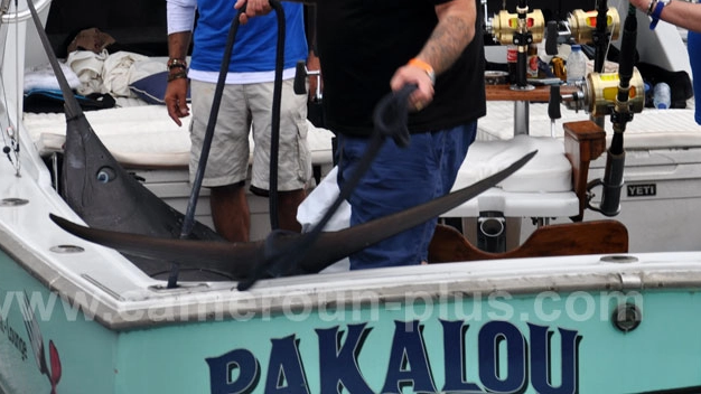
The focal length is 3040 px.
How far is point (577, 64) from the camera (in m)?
10.148
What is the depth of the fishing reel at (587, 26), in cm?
846.9
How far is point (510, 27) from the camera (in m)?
8.570
